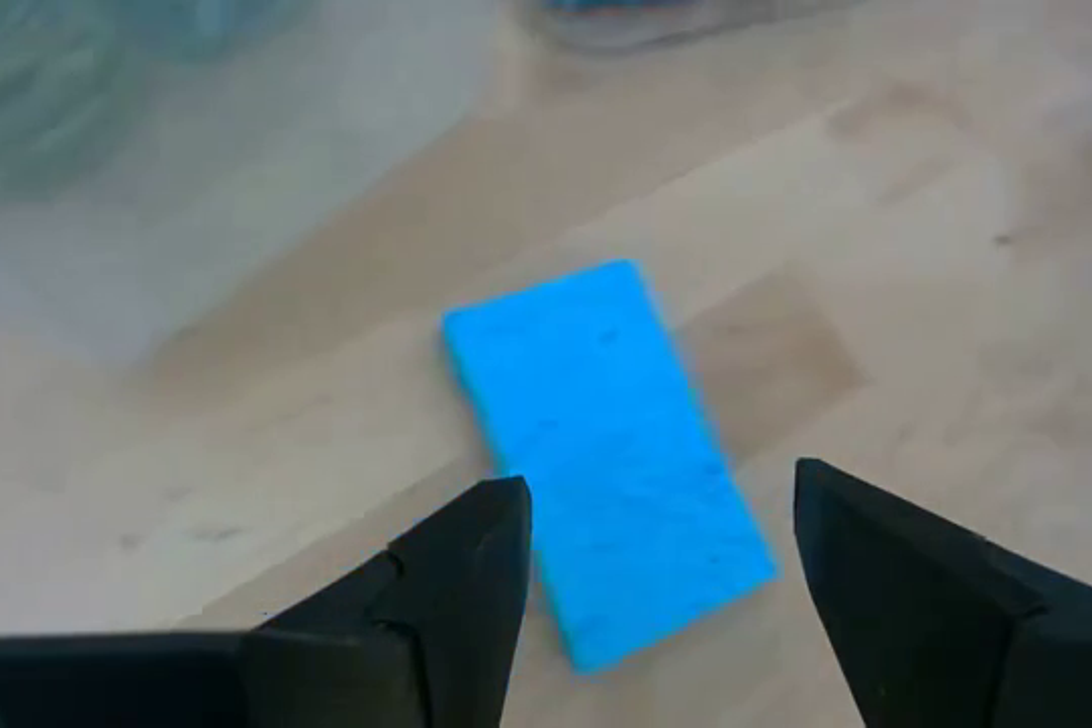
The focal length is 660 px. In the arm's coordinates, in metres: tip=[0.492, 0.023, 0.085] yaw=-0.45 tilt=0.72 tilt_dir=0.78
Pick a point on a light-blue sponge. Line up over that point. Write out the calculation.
Light-blue sponge: pixel (646, 538)
Spot straight below the gripper: (563, 522)
Offset right in the picture ≈ 0.022 m
Offset up in the picture ≈ -0.005 m
Picture right, in the arm's axes = (cos(yaw), sin(yaw)) = (cos(-0.45), sin(-0.45)) = (0.900, -0.435)
Picture up, in the arm's axes = (-sin(yaw), cos(yaw)) = (0.435, 0.900)
Move = offset right * picture right + offset up * picture up = 0.022 * (0.900, -0.435) + (-0.005) * (0.435, 0.900) = (0.018, -0.014) m
Target = tip + move = (0.492, 0.023) + (0.018, -0.014) = (0.510, 0.009) m
Length of the move = sqrt(0.018^2 + (-0.014)^2) = 0.023 m
Lined up to begin with (within 0.02 m)? 0.023 >= 0.02, so no
